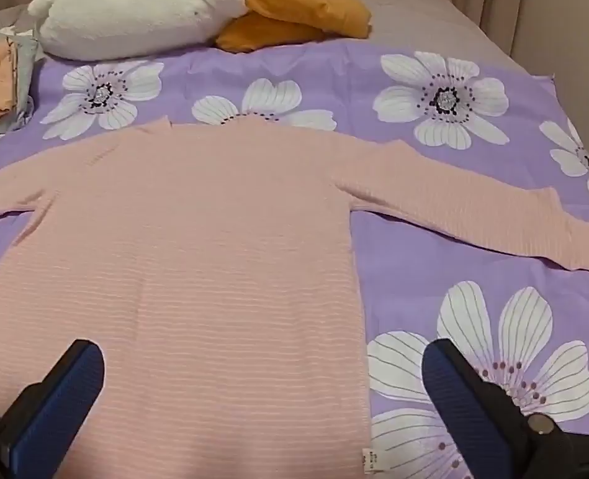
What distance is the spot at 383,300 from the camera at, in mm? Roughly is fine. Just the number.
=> 270
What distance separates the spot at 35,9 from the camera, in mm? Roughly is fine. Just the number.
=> 397
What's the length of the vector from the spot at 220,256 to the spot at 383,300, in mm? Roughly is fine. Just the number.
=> 126
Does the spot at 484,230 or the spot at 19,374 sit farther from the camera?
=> spot at 484,230
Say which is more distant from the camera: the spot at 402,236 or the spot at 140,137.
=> spot at 140,137
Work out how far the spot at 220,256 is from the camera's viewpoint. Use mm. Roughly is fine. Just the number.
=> 286
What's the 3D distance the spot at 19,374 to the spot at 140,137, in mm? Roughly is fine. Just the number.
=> 271
